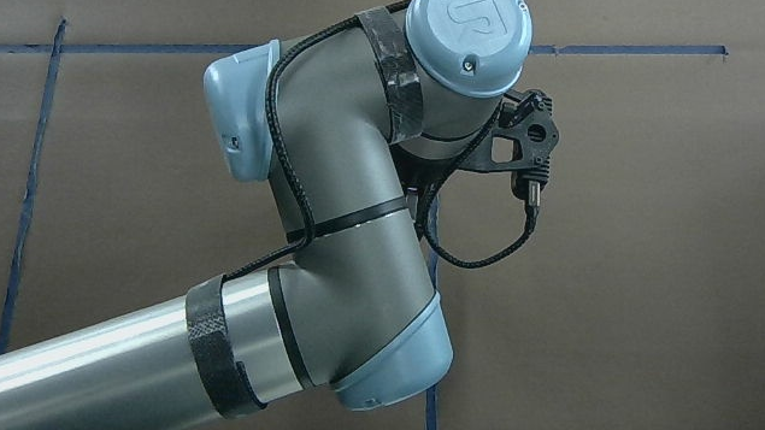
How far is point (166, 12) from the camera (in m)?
0.913
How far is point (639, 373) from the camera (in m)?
0.784
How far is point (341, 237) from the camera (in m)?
0.477
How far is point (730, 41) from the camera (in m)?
0.903
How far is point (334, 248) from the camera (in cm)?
47.7
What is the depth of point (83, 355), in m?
0.463
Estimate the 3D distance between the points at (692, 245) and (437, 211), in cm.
25.1
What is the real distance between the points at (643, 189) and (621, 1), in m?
0.217
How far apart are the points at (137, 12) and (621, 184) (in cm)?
54.3
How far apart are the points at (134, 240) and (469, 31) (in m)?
0.490
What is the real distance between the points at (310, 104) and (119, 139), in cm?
46.0
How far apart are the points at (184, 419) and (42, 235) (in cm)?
43.5
